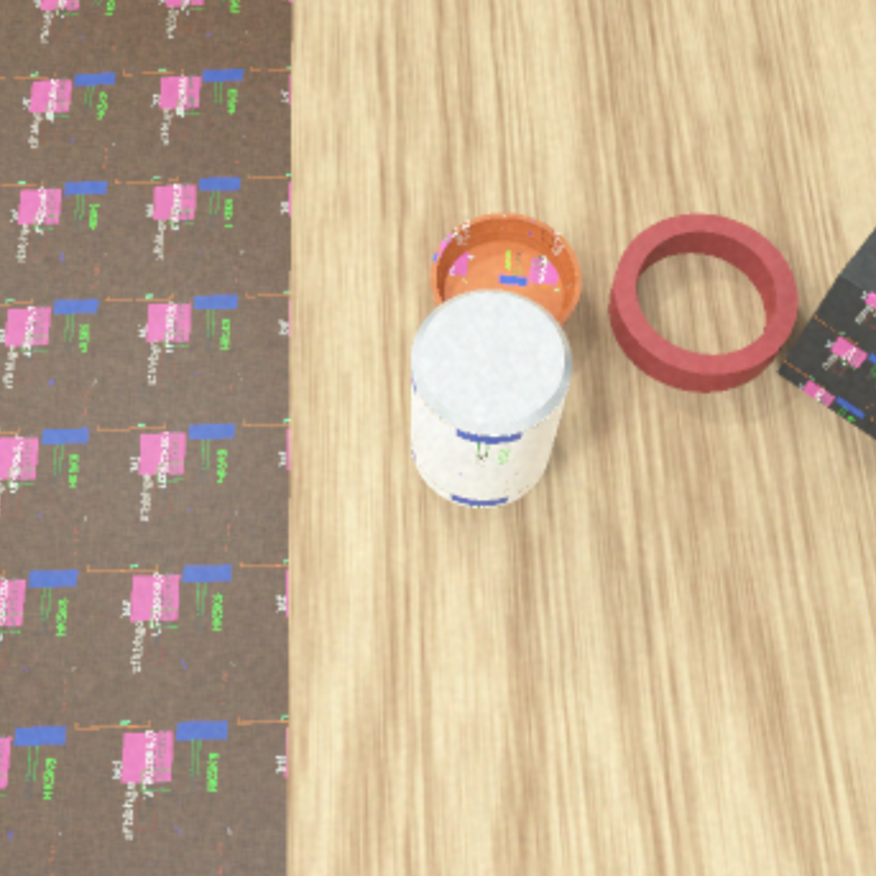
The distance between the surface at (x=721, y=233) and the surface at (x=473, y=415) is 22.2cm.
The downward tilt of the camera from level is 68°.
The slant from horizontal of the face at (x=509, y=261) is 0°.
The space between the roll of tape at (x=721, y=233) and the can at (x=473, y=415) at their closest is 6.0cm.
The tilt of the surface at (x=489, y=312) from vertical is 90°.
